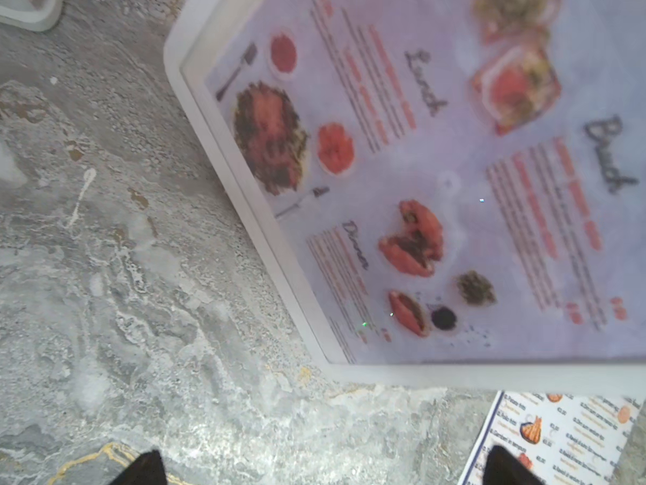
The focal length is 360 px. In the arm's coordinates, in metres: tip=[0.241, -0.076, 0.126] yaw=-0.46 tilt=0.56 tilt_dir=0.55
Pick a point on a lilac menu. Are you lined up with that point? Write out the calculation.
Lilac menu: pixel (541, 181)
Going straight down, the gripper lands at: (259, 354)
Offset right in the picture ≈ 0.051 m
Offset up in the picture ≈ 0.069 m
Picture right, in the arm's axes = (cos(yaw), sin(yaw)) = (cos(-0.46), sin(-0.46)) = (0.896, -0.444)
Picture up, in the arm's axes = (-sin(yaw), cos(yaw)) = (0.444, 0.896)
Move = offset right × picture right + offset up × picture up = 0.051 × (0.896, -0.444) + 0.069 × (0.444, 0.896) = (0.076, 0.039) m
Goal = tip + move = (0.241, -0.076) + (0.076, 0.039) = (0.317, -0.037) m
Length of the move = √(0.076² + 0.039²) = 0.085 m
Lined up (within 0.02 m)? 0.085 ≥ 0.02, so no
